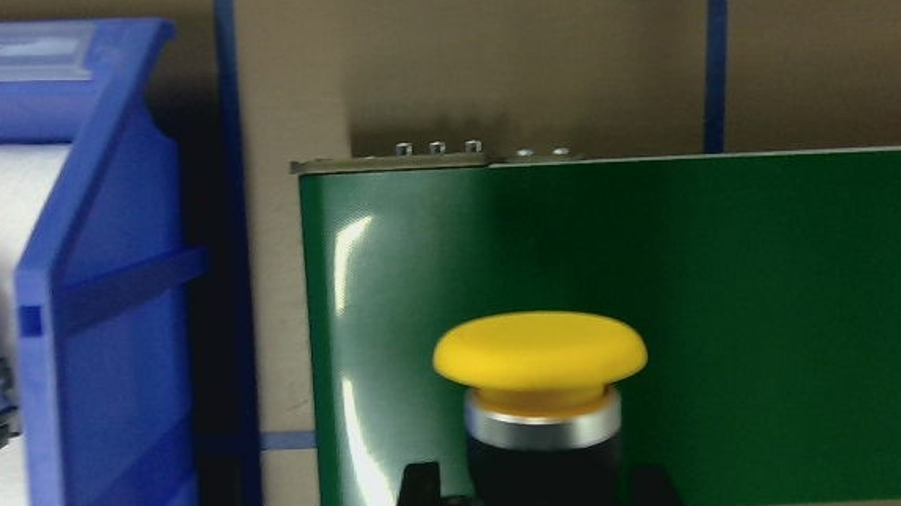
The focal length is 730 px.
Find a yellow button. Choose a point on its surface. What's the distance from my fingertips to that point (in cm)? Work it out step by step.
Where the fingertips would meet: pixel (545, 504), depth ≈ 16.0 cm
Yellow button: pixel (532, 362), depth ≈ 13.5 cm
Ahead = object depth - fingertip depth = 13.5 - 16.0 = -2.5 cm
Right of the fingertips ≈ -0.4 cm
Down from the fingertips ≈ -3.5 cm
Distance = sqrt(ahead^2 + right^2 + down^2) = sqrt((-2.5)^2 + (-0.4)^2 + (-3.5)^2) = 4.3 cm
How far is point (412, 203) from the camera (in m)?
0.299
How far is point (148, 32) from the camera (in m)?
0.304
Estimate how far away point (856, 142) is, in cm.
36.3
